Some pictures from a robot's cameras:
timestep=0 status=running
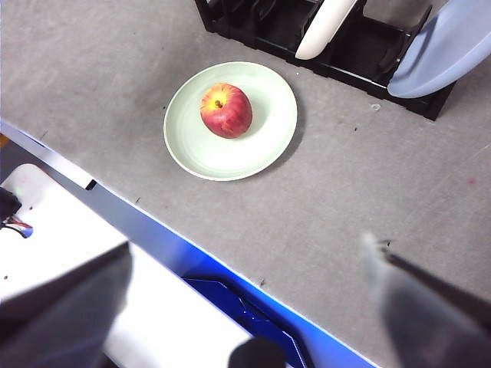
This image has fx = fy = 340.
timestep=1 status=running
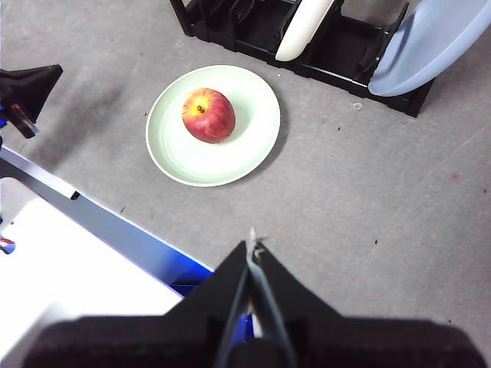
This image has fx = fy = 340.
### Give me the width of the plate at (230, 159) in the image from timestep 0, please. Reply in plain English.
The plate at (230, 159) in the image from timestep 0: about 7.8 in.

